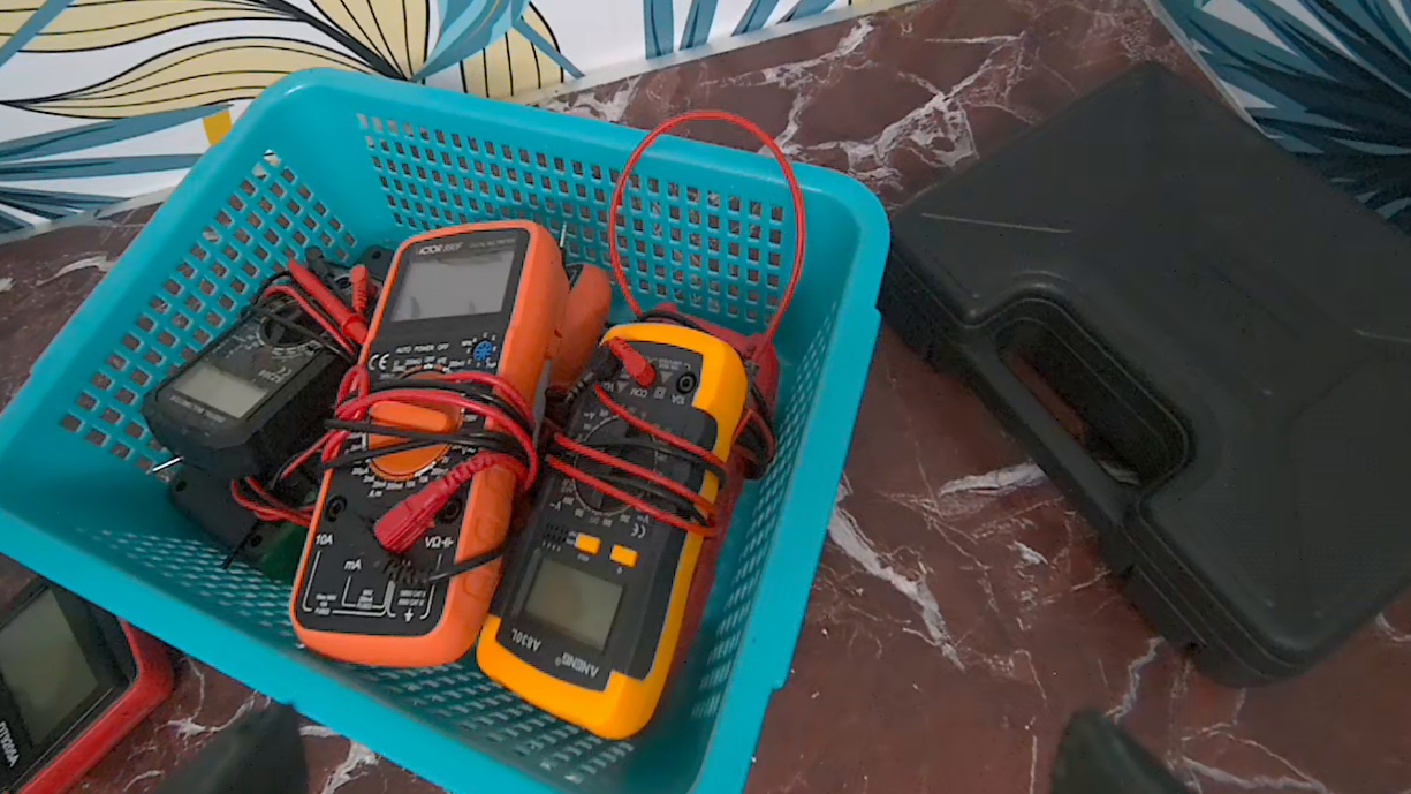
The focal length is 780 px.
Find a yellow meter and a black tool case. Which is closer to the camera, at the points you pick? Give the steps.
Yellow meter: at (619, 571), depth ≈ 28.4 cm
Black tool case: at (1252, 365), depth ≈ 32.5 cm
Comparison: 28.4 < 32.5
Closer to the camera: yellow meter
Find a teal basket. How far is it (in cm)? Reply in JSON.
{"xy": [847, 270], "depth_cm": 34.3}
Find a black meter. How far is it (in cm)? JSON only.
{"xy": [236, 393], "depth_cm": 36.0}
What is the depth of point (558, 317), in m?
0.35
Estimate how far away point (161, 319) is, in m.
0.40
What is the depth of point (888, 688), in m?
0.34
